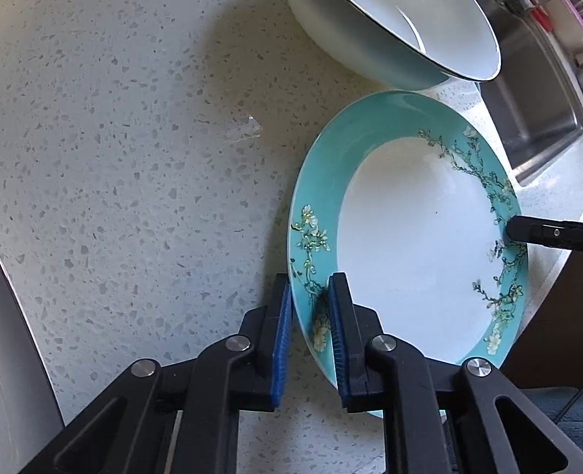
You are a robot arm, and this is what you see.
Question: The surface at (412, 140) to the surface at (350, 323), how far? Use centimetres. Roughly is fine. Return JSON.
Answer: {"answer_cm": 14}

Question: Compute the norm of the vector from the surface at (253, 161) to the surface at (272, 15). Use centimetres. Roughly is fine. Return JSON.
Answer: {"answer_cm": 12}

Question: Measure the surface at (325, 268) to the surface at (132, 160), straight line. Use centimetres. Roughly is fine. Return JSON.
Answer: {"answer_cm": 10}

